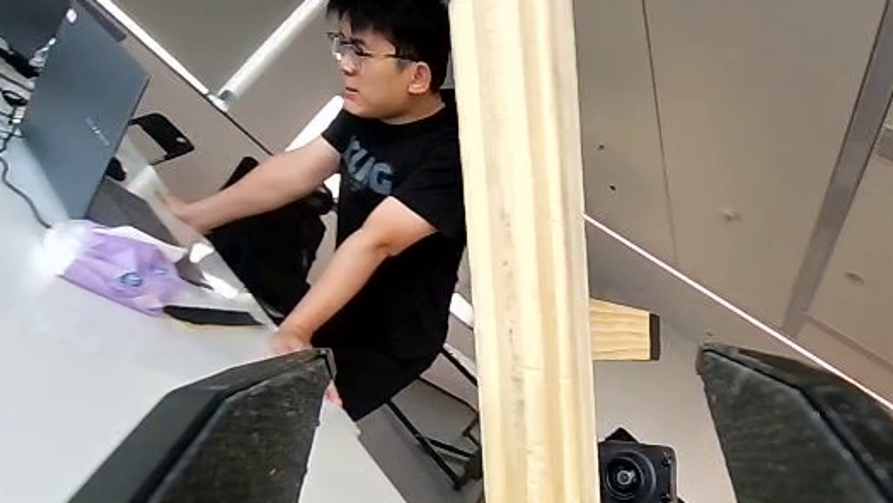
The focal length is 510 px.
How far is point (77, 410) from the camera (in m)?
0.43
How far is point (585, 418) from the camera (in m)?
0.17
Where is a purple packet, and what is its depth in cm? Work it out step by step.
Position in the image: (125, 268)
Endpoints: (101, 296), (125, 236)
Size in the image = sqrt((125 - 101)^2 + (296 - 236)^2) = 65 px
Physical size ≈ 7.7 cm
Depth = focal length * physical size / size in the image = 510 * 7.7 / 65 = 60.4 cm
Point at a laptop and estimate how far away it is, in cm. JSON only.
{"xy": [86, 132], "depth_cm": 74.9}
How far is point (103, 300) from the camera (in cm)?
61.7
